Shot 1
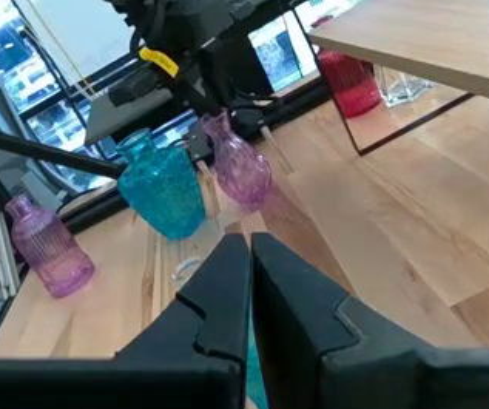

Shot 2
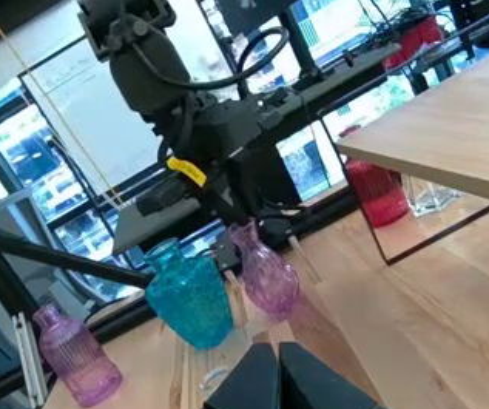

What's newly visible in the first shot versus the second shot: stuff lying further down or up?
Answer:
down
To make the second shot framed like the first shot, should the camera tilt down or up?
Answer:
down
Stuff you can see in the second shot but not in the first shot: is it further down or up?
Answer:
up
